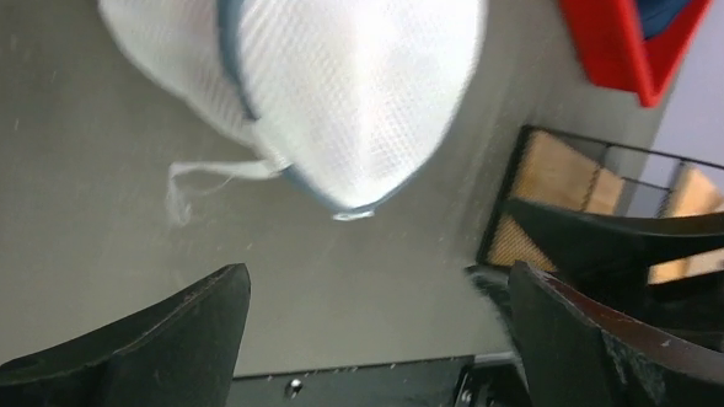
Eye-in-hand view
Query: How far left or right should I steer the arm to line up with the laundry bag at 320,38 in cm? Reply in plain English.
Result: Taken left-right from the claw, the laundry bag at 320,38 is located 2.2 centimetres left.
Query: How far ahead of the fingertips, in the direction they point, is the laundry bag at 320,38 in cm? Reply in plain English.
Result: The fingertips would draw level with the laundry bag at 320,38 after a forward move of 8.7 centimetres.
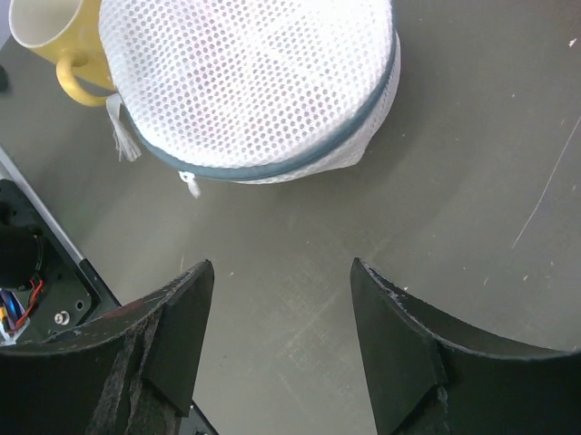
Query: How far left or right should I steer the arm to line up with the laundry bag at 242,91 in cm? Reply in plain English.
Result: Taken left-right from the claw, the laundry bag at 242,91 is located 2.1 centimetres left.
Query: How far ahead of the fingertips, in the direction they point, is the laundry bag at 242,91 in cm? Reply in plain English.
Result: The fingertips would draw level with the laundry bag at 242,91 after a forward move of 9.4 centimetres.
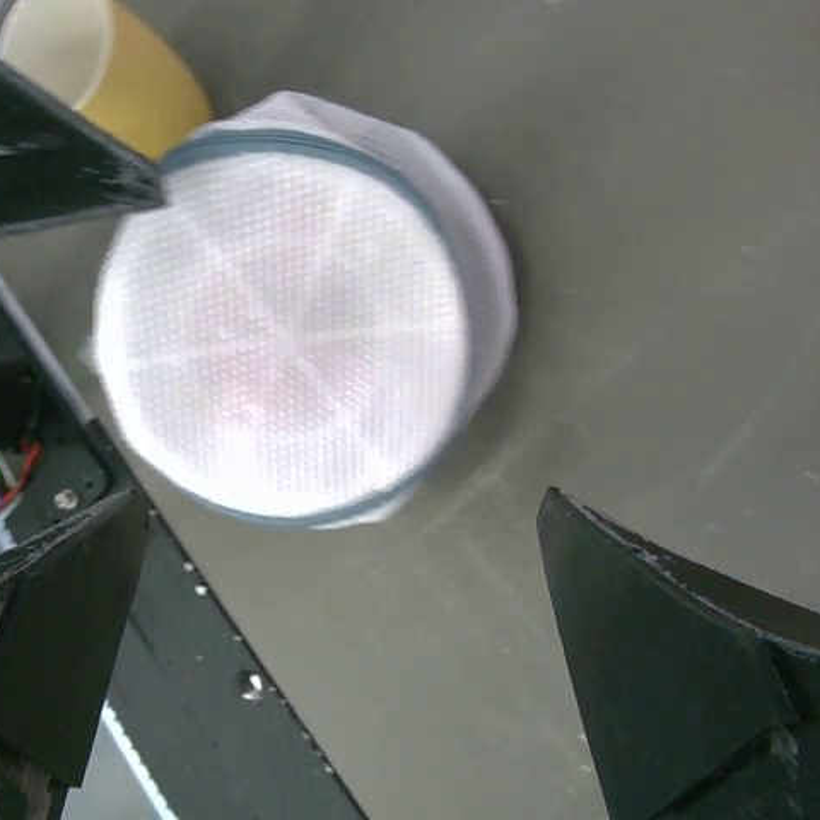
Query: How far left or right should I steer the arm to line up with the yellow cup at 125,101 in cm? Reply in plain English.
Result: Taken left-right from the claw, the yellow cup at 125,101 is located 12.0 centimetres left.
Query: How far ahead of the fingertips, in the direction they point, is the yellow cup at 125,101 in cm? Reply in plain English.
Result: The fingertips would draw level with the yellow cup at 125,101 after a forward move of 27.7 centimetres.
